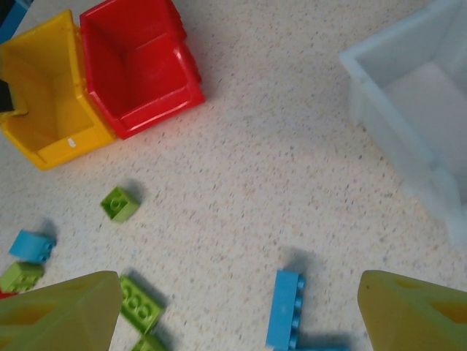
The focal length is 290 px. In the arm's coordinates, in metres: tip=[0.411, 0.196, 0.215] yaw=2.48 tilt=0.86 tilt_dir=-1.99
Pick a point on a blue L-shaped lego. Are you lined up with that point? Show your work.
Blue L-shaped lego: pixel (286, 311)
Spot straight below the gripper: (291, 286)
Gap right in the image ≈ -0.005 m
Gap up in the image ≈ -0.019 m
Image right, in the arm's axes = (cos(yaw), sin(yaw)) = (cos(2.48), sin(2.48)) = (-0.789, 0.614)
Image up, in the arm's axes = (-sin(yaw), cos(yaw)) = (-0.614, -0.789)
Move = gap right × image right + gap up × image up = -0.005 × (-0.789, 0.614) + (-0.019) × (-0.614, -0.789) = (0.016, 0.012) m
Goal = tip + move = (0.411, 0.196) + (0.016, 0.012) = (0.427, 0.208) m
Distance to move = √(0.016² + 0.012²) = 0.02000 m
Lined up (within 0.02 m)? 0.02000 ≥ 0.02, so no
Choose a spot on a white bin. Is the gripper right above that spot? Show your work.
White bin: pixel (408, 95)
Spot straight below the gripper: (291, 286)
Gap right in the image ≈ 0.135 m
Gap up in the image ≈ 0.188 m
Image right, in the arm's axes = (cos(yaw), sin(yaw)) = (cos(2.48), sin(2.48)) = (-0.789, 0.614)
Image up, in the arm's axes = (-sin(yaw), cos(yaw)) = (-0.614, -0.789)
Move = gap right × image right + gap up × image up = 0.135 × (-0.789, 0.614) + 0.188 × (-0.614, -0.789) = (-0.222, -0.065) m
Goal = tip + move = (0.411, 0.196) + (-0.222, -0.065) = (0.189, 0.131) m
Distance to move = √((-0.222)² + (-0.065)²) = 0.231 m
Lined up (within 0.02 m)? 0.231 ≥ 0.02, so no
